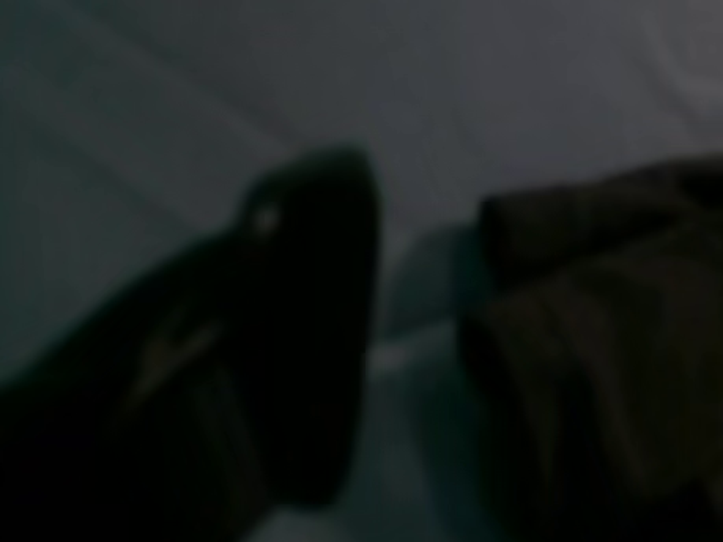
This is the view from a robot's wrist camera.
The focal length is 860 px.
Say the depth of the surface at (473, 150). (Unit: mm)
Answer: 221 mm.
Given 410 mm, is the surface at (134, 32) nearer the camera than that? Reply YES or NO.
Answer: YES.
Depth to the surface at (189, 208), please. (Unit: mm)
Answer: 195 mm.
